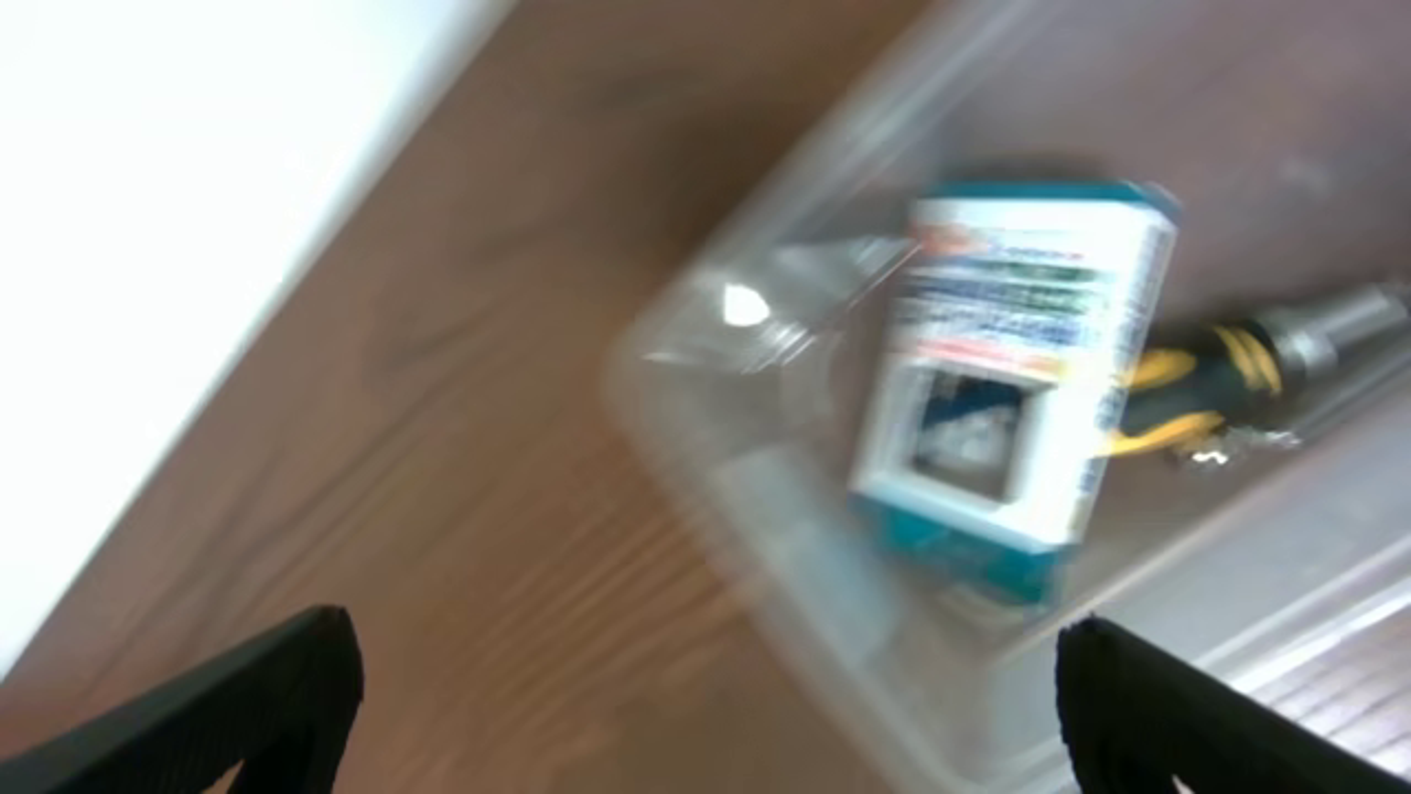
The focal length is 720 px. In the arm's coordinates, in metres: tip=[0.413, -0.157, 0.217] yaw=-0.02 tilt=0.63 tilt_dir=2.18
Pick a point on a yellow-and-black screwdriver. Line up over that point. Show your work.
Yellow-and-black screwdriver: at (1202, 384)
Spot straight below the gripper: (908, 505)
Offset right in the image: about 0.101 m
Offset up in the image: about 0.046 m
Image right, in the arm's axes = (cos(yaw), sin(yaw)) = (cos(-0.02), sin(-0.02)) = (1.000, -0.020)
Image up, in the arm's axes = (-sin(yaw), cos(yaw)) = (0.020, 1.000)
Move = offset right * image right + offset up * image up = 0.101 * (1.000, -0.020) + 0.046 * (0.020, 1.000) = (0.102, 0.044) m
Target = tip + move = (0.413, -0.157) + (0.102, 0.044) = (0.515, -0.113) m
Length of the move = sqrt(0.102^2 + 0.044^2) = 0.111 m
Lined up before moving (within 0.02 m)? 0.111 >= 0.02, so no
